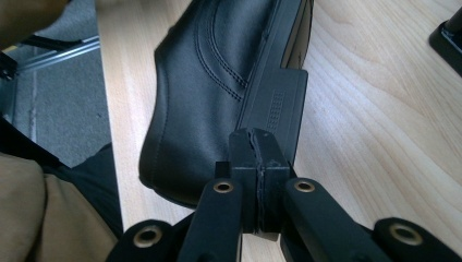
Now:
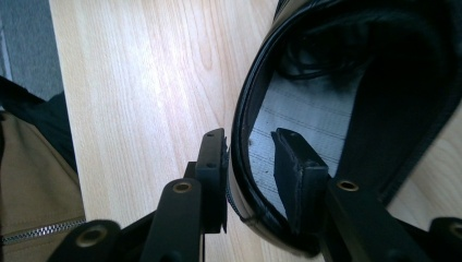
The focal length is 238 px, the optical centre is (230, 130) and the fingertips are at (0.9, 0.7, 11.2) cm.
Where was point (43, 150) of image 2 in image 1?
[80, 204]
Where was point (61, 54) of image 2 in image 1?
[111, 109]
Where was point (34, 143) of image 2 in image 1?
[72, 198]
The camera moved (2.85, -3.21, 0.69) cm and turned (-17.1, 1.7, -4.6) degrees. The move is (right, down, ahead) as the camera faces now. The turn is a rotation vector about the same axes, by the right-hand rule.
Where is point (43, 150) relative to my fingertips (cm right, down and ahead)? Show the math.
Match in image 1: (80, 204)
Lens distortion: small
With the camera's turn undone = (80, 204) rotated by (17.1, -1.7, 4.6) degrees = (73, 119)
Shift in y = 119 − 150 = -31 px
Pixels from centre = 119 − 130 = -11 px
Depth = (focal length × move down − pixels from centre × move ahead) / shift = (238 × (-3.21) − (-11) × 0.69) / (-31) = (-763.98 − (-7.59)) / (-31) = -756.39 / (-31) = 24.4 cm
Right of the camera ≈ -19.5 cm
Down from the camera ≈ 2.0 cm
Offset = (right, down, depth) − fingertips = (-19.5, 2.0, 24.4) − (0.9, 0.7, 11.2) = (-20.4, 1.3, 13.2) cm
Would closing now pinch that exact spot? no
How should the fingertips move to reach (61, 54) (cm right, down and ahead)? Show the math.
Match in image 1: (111, 109)
Lens distortion: small
With the camera's turn undone = (111, 109) rotated by (17.1, -1.7, 4.6) degrees = (97, 21)
Shift in x = 97 − 61 = 36 px
Pixels from centre = 97 − 230 = -133 px
Depth = (focal length × move right − pixels from centre × move ahead) / shift = (238 × 2.85 − (-133) × 0.69) / 36 = (678.3 − (-91.77)) / 36 = 770.07 / 36 = 21.4 cm
Right of the camera ≈ -15.4 cm
Down from the camera ≈ -7.0 cm
Offset = (right, down, depth) − fingertips = (-15.4, -7.0, 21.4) − (0.9, 0.7, 11.2) = (-16.3, -7.7, 10.2) cm
Would closing now pinch that exact spot? no
